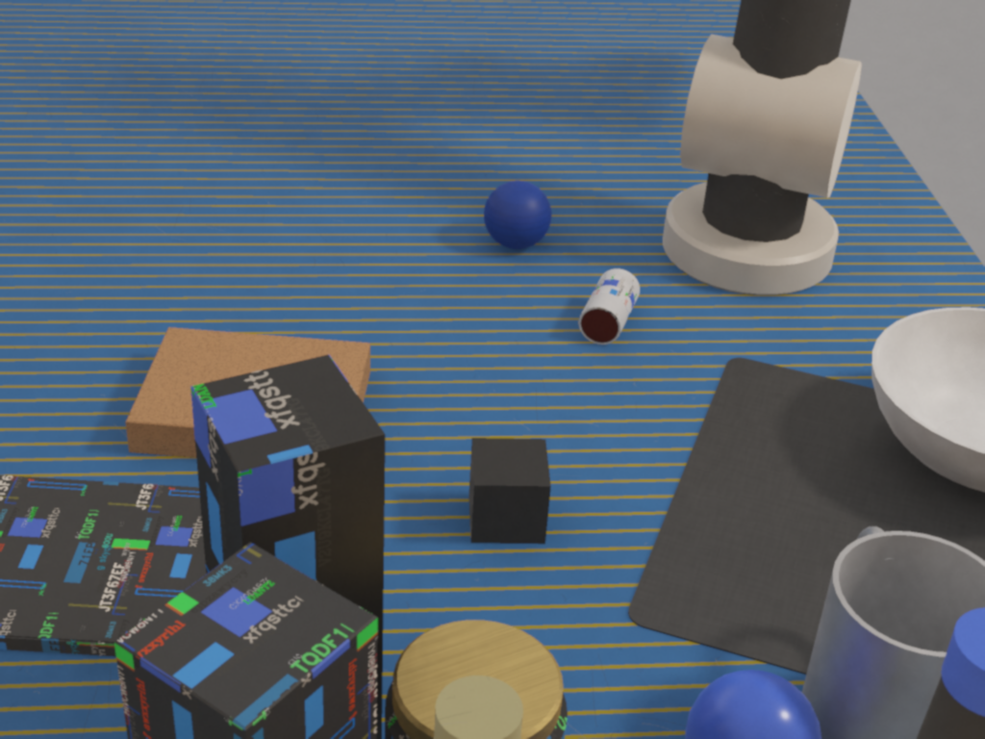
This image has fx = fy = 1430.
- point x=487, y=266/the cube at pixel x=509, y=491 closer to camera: the cube at pixel x=509, y=491
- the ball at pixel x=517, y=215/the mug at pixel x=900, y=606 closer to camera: the mug
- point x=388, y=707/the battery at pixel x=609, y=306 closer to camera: point x=388, y=707
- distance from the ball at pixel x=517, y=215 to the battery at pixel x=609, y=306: 0.14 metres
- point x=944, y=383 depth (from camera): 1.04 metres
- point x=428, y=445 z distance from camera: 0.98 metres
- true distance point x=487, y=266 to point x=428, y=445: 0.25 metres
